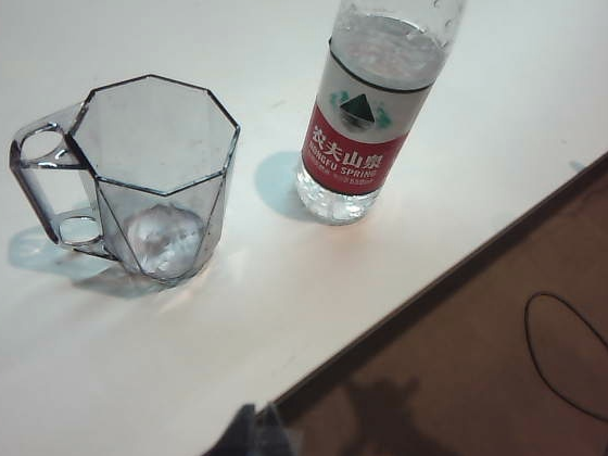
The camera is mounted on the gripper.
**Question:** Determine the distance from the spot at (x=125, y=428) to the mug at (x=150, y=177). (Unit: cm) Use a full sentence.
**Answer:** The mug at (x=150, y=177) lies at a distance from the spot at (x=125, y=428) of about 14.2 centimetres.

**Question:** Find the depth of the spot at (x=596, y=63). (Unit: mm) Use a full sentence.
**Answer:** The camera sees the spot at (x=596, y=63) at a depth of 569 millimetres.

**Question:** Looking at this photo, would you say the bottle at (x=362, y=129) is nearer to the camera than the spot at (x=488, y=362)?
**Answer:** Yes

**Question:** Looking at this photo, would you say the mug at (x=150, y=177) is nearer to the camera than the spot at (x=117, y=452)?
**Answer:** No

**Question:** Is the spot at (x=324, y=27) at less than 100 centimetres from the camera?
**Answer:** Yes

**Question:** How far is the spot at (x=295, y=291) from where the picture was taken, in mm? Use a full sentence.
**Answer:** In camera coordinates, the spot at (x=295, y=291) has a depth of 324 millimetres.

